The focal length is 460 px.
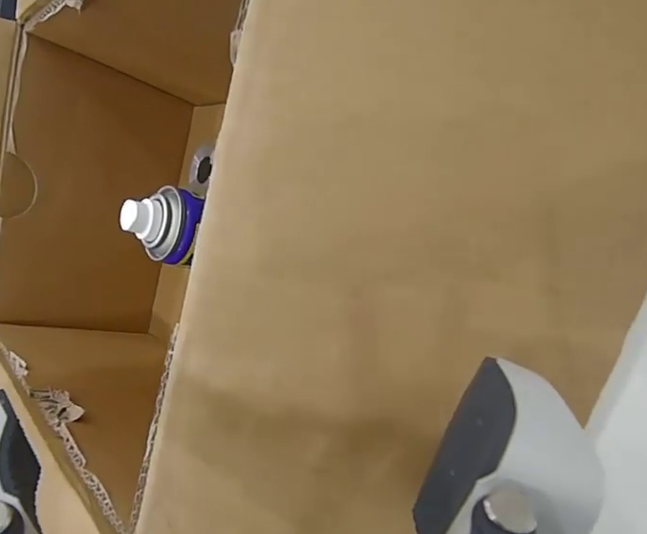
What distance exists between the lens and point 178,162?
0.44m

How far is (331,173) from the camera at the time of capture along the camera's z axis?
13.2 cm

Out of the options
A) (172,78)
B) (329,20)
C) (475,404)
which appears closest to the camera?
(475,404)

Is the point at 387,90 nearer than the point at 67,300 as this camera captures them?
Yes

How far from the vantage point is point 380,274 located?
135mm

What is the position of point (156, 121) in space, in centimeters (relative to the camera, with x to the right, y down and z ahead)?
(-15.2, -12.8, 41.7)

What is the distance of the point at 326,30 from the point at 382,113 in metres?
0.03

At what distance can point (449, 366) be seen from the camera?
139 millimetres

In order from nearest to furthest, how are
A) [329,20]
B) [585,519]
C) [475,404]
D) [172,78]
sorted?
[585,519] → [475,404] → [329,20] → [172,78]

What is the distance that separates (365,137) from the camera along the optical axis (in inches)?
5.19

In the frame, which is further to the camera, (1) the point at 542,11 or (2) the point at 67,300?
(2) the point at 67,300

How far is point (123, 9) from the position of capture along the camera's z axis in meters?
0.26

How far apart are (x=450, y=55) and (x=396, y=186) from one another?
0.116ft

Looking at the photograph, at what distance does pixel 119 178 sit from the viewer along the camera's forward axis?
1.323ft

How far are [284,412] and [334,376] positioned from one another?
1.9 centimetres

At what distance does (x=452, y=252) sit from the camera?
136mm

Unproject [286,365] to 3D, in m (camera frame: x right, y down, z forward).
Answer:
(-0.012, 0.031, 0.136)

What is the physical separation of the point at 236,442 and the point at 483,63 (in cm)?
12.7

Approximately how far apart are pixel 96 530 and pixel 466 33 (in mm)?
205

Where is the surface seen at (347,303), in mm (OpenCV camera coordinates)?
(6, 12, 135)

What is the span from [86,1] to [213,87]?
116 millimetres

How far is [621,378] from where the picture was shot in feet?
0.66
